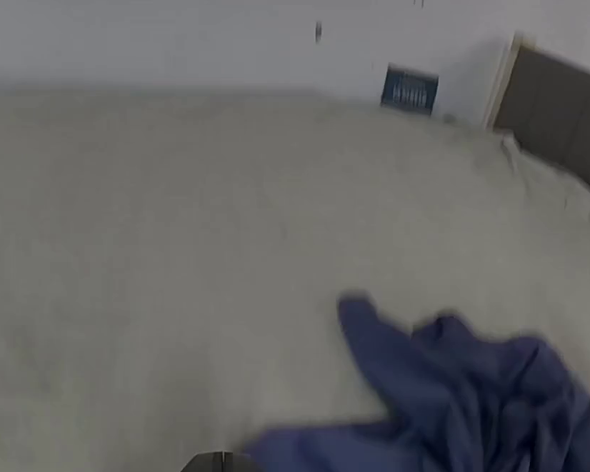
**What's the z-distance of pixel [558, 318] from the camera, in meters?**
Roughly 0.436 meters.

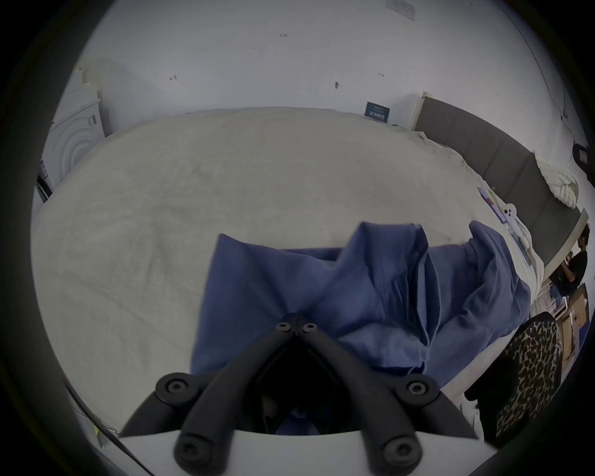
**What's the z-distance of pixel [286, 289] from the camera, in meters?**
Roughly 0.123 meters.

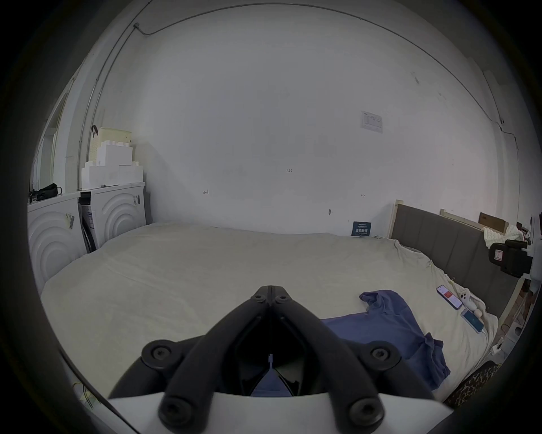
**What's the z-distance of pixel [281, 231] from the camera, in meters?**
Roughly 1.241 meters.

